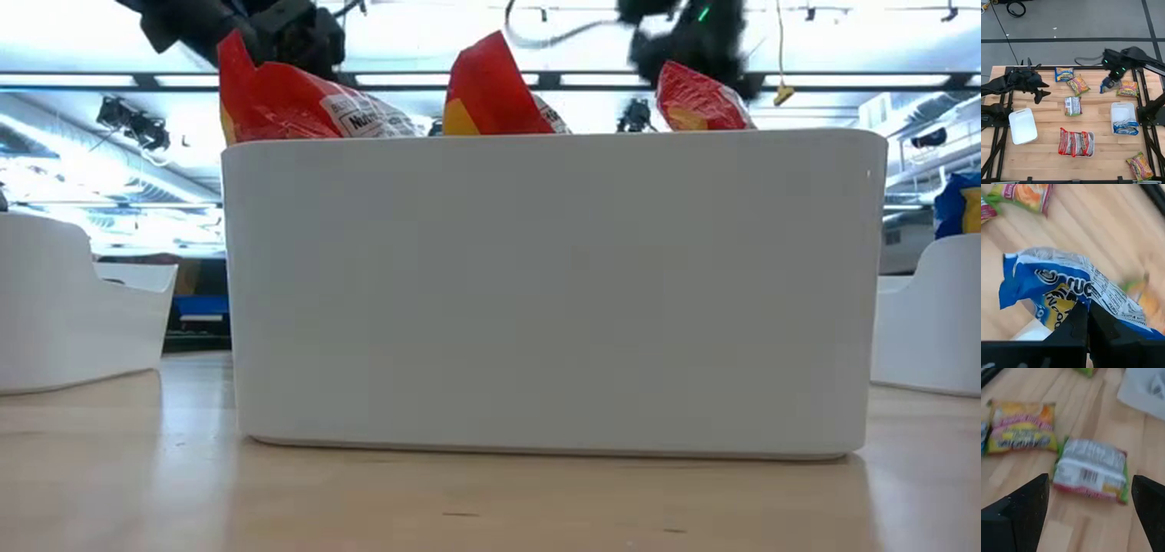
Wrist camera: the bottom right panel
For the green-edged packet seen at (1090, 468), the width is 5 inches.
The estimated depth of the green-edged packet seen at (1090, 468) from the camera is 12 inches.
